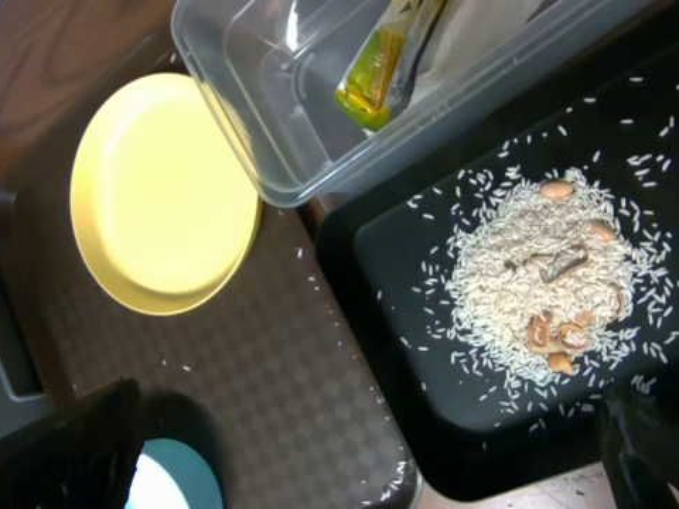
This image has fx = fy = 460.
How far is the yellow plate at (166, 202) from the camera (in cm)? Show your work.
True size ≈ 18.1 cm
Edges: (102, 107), (210, 296)
Size in pixels = √((210 − 102)² + (296 − 107)²) = 218 px
Distance from the camera = focal length × true size / size in pixels = 460 × 18.1 / 218 = 38.2 cm
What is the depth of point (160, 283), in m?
0.38
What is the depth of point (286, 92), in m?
0.32
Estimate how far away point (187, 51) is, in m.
0.24
